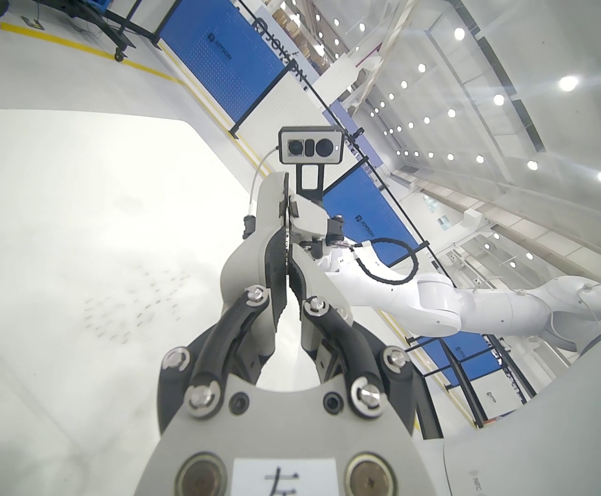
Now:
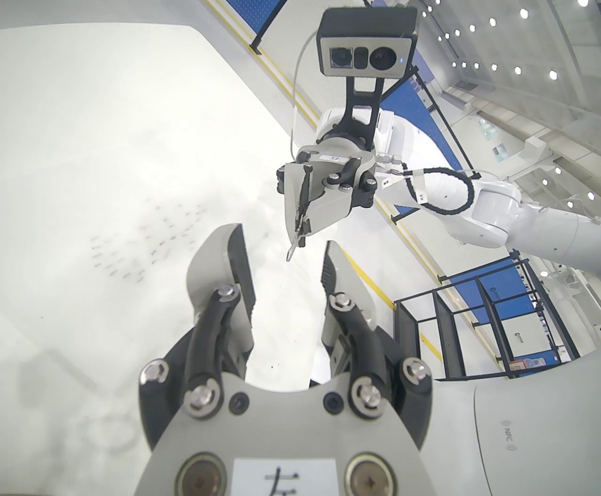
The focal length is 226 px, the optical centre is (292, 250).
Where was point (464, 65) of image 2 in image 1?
[406, 153]
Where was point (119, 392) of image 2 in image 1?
[96, 456]
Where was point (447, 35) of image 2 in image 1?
[391, 131]
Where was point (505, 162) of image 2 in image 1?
[449, 230]
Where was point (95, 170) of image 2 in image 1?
[96, 239]
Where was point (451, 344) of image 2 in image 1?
[426, 409]
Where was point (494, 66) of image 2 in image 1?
[430, 154]
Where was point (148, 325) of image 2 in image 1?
[128, 387]
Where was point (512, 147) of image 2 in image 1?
[454, 217]
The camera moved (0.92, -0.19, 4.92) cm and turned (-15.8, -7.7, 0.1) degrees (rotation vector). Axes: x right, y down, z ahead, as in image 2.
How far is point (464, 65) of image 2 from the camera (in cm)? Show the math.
In image 1: (406, 153)
Lens distortion: too large to triangulate
Estimated depth ≈ 455.4 cm
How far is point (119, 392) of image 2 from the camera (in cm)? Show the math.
In image 1: (96, 456)
Lens distortion: too large to triangulate
Estimated depth ≈ 18.1 cm
